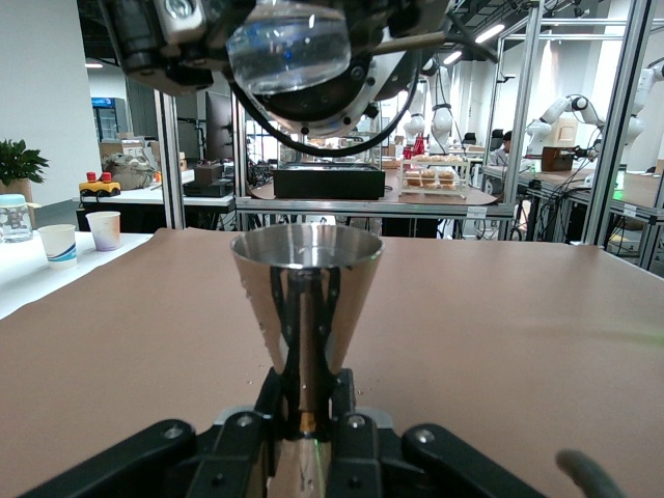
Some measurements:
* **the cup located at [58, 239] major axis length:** 0.091 m
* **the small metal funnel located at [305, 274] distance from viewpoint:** 0.102 m
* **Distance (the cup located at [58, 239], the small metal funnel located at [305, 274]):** 0.952 m
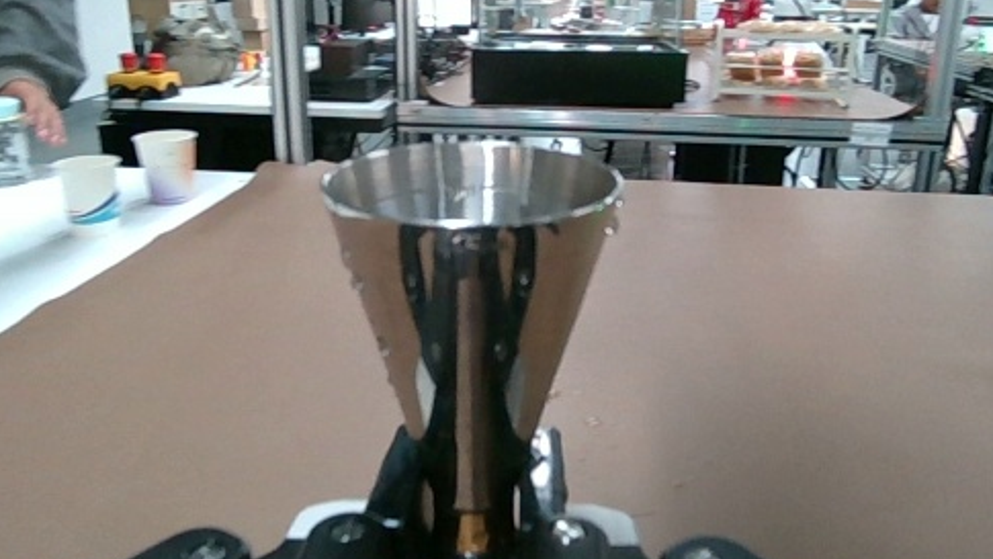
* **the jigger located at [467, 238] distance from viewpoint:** 0.100 m
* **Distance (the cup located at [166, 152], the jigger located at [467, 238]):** 1.040 m
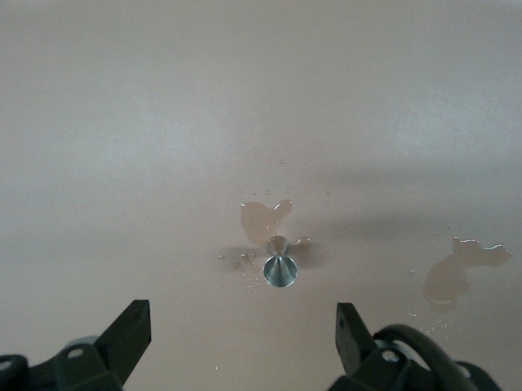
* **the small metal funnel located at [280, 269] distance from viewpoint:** 0.449 m
